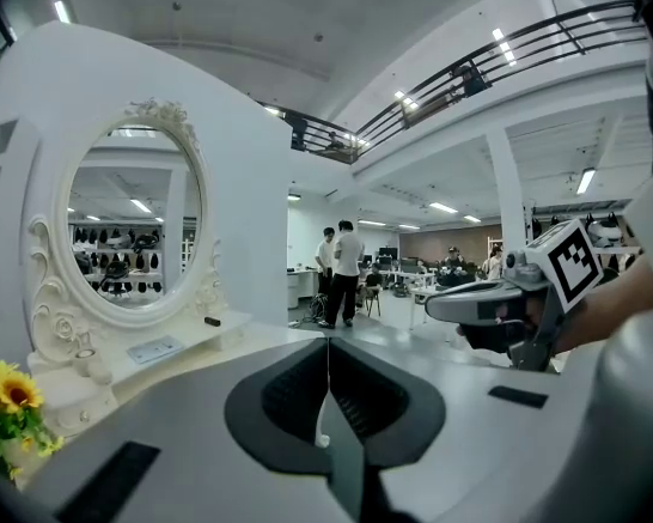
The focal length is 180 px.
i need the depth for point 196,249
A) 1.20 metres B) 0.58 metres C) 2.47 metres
B)
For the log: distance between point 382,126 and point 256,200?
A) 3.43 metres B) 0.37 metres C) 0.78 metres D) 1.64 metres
A)
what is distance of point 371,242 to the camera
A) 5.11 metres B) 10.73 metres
A)
